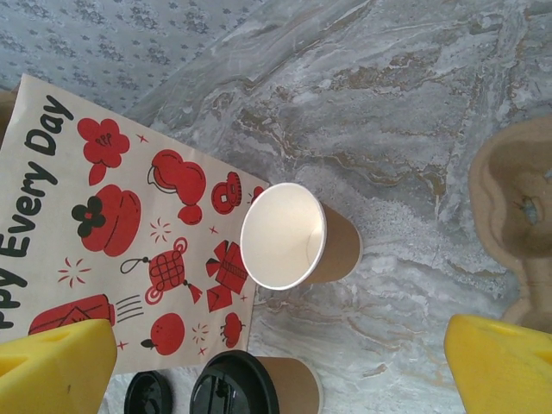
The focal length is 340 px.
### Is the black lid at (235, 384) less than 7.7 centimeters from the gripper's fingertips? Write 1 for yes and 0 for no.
0

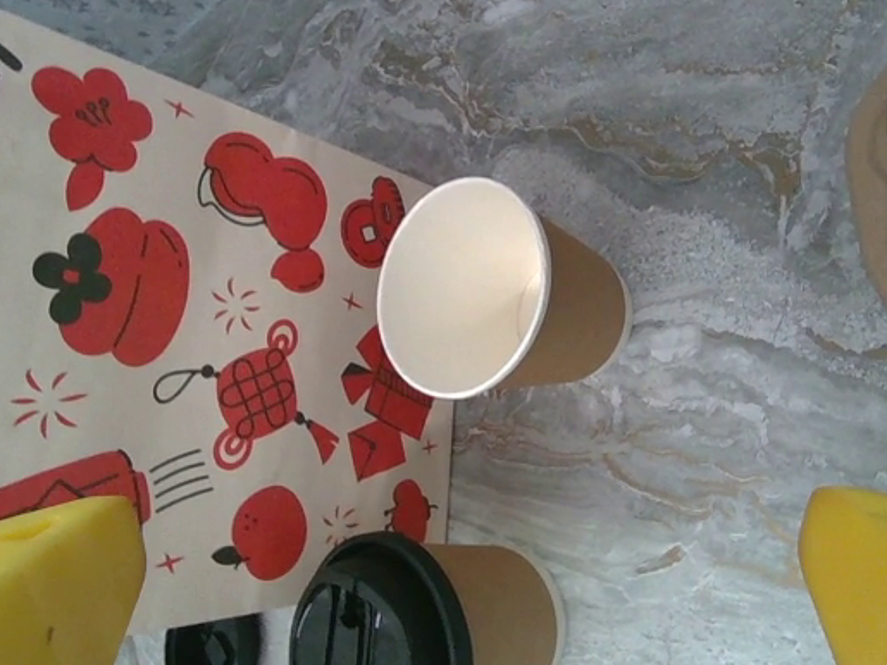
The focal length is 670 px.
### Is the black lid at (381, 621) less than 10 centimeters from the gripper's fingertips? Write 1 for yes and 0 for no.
0

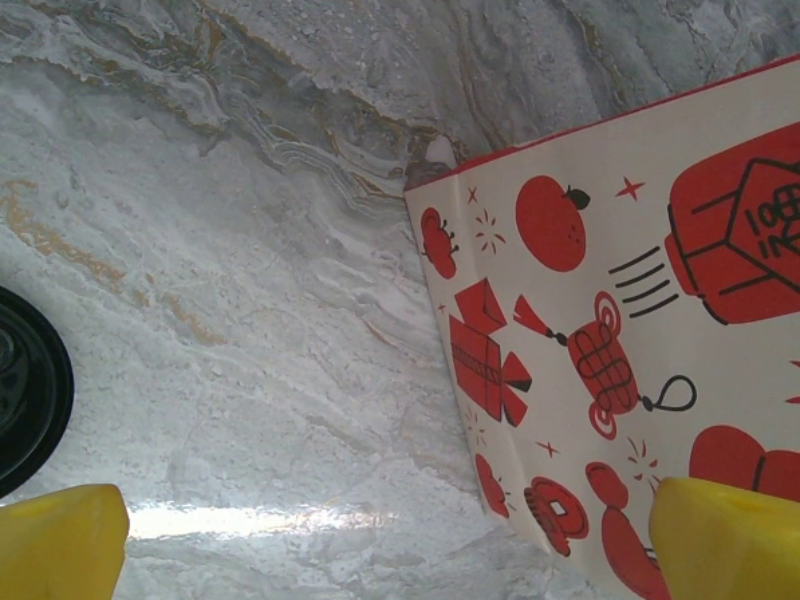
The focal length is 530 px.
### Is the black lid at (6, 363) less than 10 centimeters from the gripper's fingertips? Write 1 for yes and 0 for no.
0

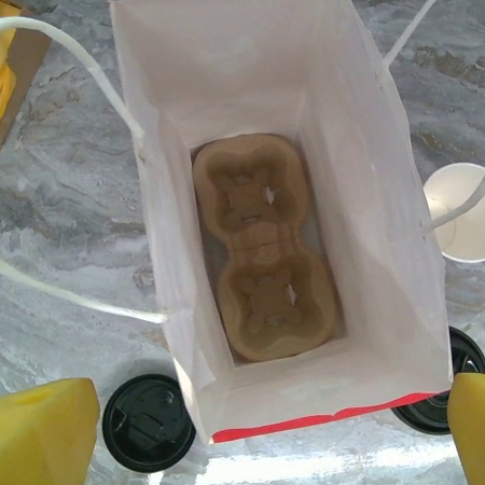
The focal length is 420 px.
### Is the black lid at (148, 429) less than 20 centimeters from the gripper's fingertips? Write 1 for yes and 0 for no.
0

